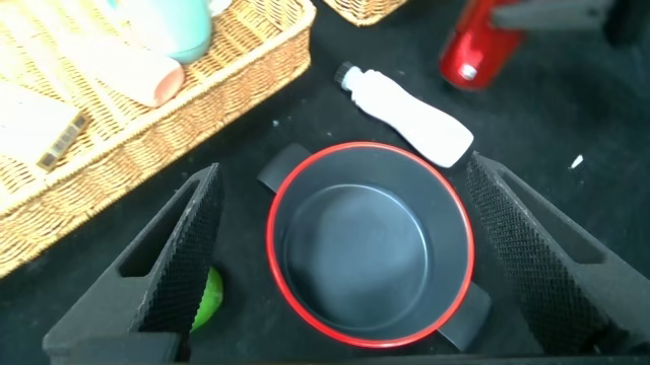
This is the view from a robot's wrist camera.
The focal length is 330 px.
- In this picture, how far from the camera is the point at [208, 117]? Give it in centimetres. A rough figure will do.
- Close to 31 centimetres.
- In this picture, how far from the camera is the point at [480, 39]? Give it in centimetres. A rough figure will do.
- Close to 28 centimetres.
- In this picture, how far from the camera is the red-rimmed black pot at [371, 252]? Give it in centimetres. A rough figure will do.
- Close to 29 centimetres.
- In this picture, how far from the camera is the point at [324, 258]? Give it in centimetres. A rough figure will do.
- Close to 29 centimetres.
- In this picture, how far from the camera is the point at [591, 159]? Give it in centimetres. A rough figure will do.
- Close to 35 centimetres.
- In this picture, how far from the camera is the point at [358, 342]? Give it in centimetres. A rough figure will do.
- Close to 20 centimetres.
